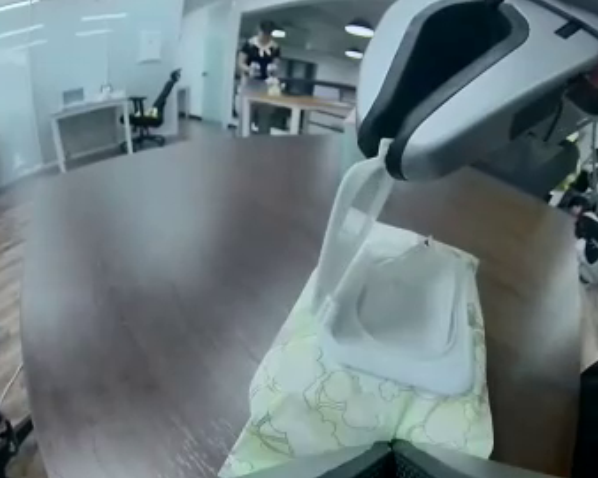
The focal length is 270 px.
[INFO] distance from camera to point column 335, row 163: 58.3 centimetres
[INFO] camera-to-point column 280, row 206 distance: 35.7 centimetres
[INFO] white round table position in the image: No white round table visible
[INFO] dark wooden table position in the image: column 163, row 268
